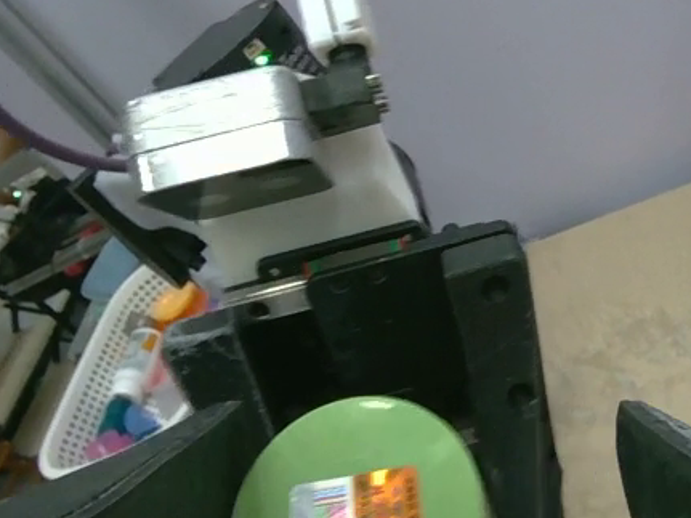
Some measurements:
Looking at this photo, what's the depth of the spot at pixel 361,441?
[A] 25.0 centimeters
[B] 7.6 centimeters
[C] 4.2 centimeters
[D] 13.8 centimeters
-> [D] 13.8 centimeters
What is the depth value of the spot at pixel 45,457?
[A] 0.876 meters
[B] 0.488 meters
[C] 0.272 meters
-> [A] 0.876 meters
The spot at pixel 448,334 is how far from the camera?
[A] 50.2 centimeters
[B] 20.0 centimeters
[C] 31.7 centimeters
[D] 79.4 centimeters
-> [B] 20.0 centimeters
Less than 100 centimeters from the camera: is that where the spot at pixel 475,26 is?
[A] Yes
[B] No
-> [A] Yes
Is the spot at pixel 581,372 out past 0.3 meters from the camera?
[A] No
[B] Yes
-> [B] Yes
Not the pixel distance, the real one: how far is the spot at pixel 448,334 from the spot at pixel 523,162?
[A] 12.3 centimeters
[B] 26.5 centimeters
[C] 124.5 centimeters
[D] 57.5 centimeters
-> [D] 57.5 centimeters
